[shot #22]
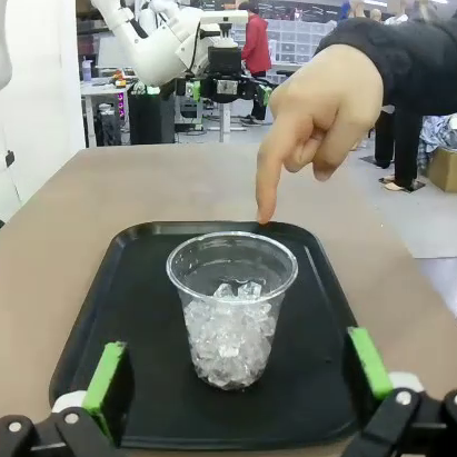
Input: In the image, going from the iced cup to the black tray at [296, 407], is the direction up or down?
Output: Down.
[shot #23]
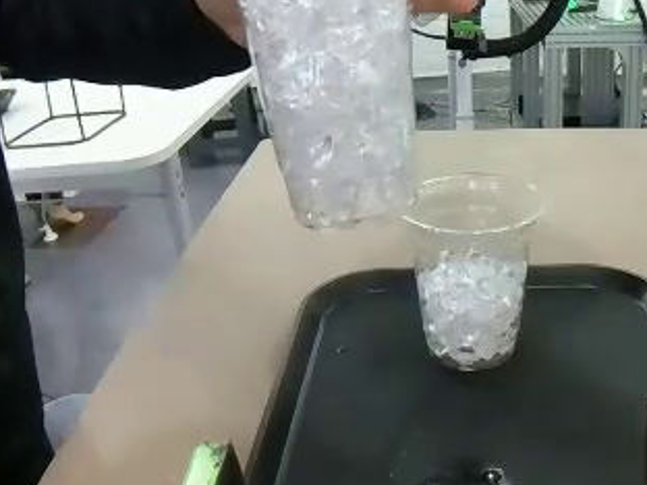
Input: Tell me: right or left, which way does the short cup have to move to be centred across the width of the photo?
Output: Left.
